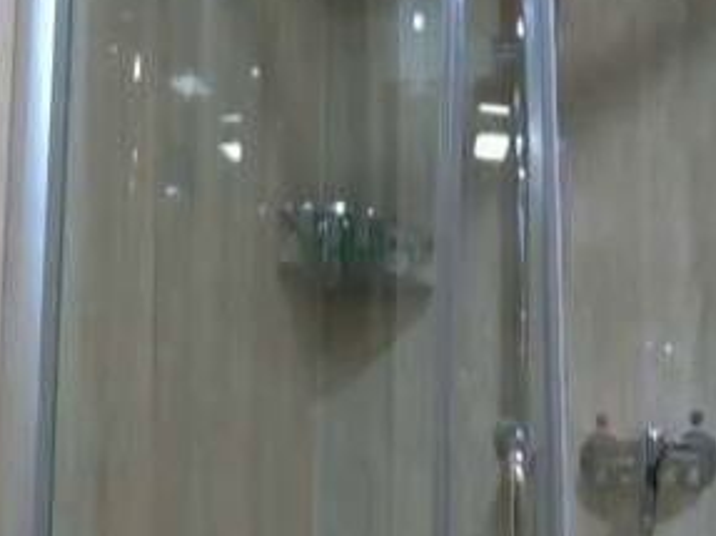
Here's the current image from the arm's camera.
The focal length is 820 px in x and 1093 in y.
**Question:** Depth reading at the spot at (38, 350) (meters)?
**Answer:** 0.696 m

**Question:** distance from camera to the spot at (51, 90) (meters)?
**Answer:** 0.741 m

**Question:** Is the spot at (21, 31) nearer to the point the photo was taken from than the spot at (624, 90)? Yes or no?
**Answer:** yes

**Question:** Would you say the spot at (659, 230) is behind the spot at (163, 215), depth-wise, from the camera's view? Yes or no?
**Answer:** yes

